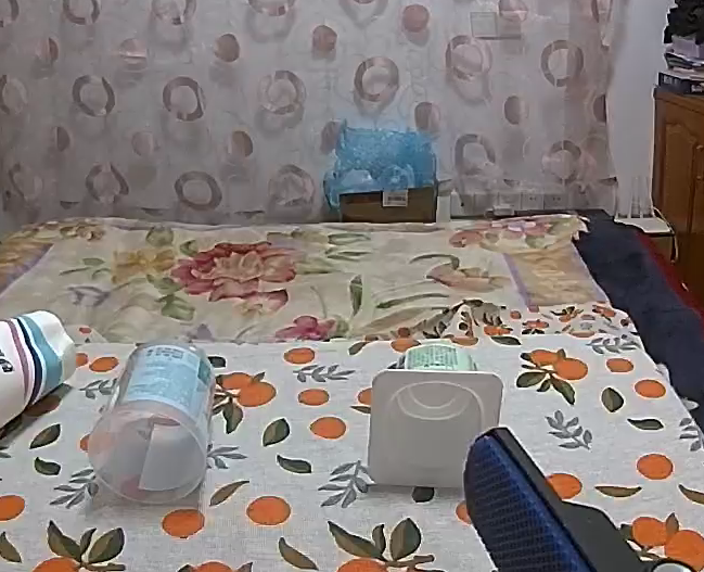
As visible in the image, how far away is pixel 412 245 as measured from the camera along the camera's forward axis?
4.686 feet

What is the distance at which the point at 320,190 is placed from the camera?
2.236 metres

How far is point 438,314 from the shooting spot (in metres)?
1.119

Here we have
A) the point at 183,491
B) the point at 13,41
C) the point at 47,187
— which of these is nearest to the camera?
the point at 183,491

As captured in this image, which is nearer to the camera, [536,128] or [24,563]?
[24,563]

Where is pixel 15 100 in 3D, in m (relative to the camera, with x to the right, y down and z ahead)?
(-1.174, -0.664, 2.093)

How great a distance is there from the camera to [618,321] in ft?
3.428

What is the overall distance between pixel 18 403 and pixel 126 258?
106.2 centimetres

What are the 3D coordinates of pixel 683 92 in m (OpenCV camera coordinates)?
(1.121, -0.593, 1.940)

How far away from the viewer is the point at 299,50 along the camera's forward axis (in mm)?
2068

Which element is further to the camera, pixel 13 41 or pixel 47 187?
pixel 47 187

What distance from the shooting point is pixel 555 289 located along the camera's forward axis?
120.3cm

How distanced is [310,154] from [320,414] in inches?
73.96

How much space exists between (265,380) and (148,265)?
1001 millimetres

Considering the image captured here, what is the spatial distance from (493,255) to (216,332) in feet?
1.965

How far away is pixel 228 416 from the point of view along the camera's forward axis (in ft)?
1.272

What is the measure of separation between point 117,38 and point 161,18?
16.6 centimetres

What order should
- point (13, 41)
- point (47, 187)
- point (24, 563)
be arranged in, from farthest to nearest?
1. point (47, 187)
2. point (13, 41)
3. point (24, 563)

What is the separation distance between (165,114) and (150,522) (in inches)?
79.75

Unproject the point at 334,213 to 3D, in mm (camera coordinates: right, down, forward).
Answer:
(-53, -225, 2086)

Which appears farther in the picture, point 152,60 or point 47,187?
point 47,187

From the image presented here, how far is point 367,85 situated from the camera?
2110mm

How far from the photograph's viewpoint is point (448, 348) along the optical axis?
455 millimetres
